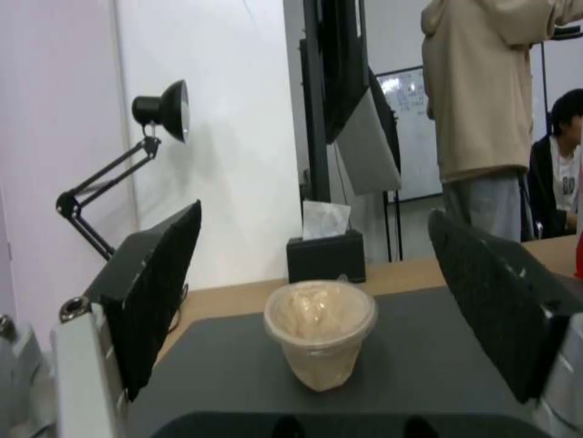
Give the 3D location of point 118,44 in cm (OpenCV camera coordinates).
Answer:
(-54.4, -41.9, 92.3)

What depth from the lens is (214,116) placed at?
93.3 cm

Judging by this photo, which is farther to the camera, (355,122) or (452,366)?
(355,122)

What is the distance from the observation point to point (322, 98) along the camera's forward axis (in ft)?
3.411

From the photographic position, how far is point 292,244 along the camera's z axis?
771 mm

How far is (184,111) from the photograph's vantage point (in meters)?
0.788

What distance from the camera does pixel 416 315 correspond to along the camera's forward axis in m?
0.534

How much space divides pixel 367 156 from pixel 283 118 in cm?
122.6

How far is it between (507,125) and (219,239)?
117.1 centimetres

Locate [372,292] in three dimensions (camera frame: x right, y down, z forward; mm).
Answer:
(191, 125, 681)

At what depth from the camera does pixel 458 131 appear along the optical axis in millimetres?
1265

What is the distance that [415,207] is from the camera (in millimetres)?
2909

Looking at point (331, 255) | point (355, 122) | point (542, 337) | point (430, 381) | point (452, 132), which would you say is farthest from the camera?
point (355, 122)

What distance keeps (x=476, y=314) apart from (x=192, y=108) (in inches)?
37.82

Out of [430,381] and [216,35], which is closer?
[430,381]

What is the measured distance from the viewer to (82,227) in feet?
2.488

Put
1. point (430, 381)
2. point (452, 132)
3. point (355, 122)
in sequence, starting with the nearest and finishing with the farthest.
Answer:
point (430, 381)
point (452, 132)
point (355, 122)

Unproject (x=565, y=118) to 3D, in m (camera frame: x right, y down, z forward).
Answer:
(1.828, -0.509, 1.928)

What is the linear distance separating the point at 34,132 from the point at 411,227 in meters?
2.856

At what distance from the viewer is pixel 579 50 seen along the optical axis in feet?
8.883

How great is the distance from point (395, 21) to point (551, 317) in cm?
332.8

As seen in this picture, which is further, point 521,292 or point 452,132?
point 452,132

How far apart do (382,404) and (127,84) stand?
39.12 inches
